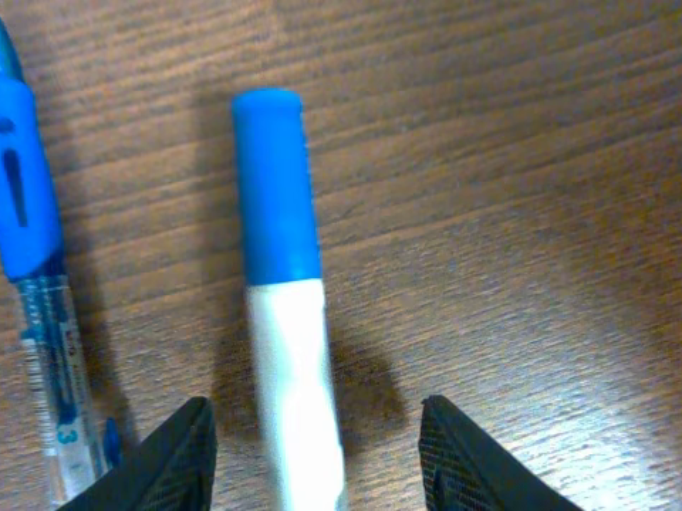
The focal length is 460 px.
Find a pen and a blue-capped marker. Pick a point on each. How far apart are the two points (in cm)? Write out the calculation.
Pen: at (17, 176), depth ≈ 9.0 cm
Blue-capped marker: at (286, 297), depth ≈ 9.1 cm
Difference across the image ≈ 5.8 cm
Depth difference = 9.1 - 9.0 = 0.1 cm
Distance = √(difference across the image² + depth difference²) = √(5.8² + 0.1²) = 5.8 cm
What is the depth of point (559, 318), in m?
0.106
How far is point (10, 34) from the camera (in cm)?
10.2
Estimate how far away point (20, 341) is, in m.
0.091
